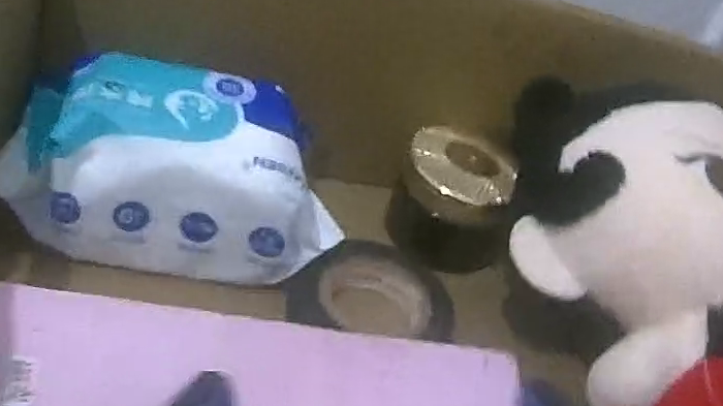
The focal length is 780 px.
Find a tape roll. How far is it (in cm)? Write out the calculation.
Pixel: (359, 285)
Opposite edges: (290, 278), (449, 297)
Apparent size = sqrt((449 - 290)^2 + (297 - 278)^2) = 160 px
Real size: about 6.4 cm
Distance = focal length * real size / apparent size = 780 * 6.4 / 160 = 31.2 cm
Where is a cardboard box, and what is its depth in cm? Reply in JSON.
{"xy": [382, 52], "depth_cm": 32.1}
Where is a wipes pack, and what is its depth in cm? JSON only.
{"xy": [142, 164], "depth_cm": 26.8}
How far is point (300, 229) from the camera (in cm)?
29.1
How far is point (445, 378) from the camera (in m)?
0.267
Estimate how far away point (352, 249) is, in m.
0.307
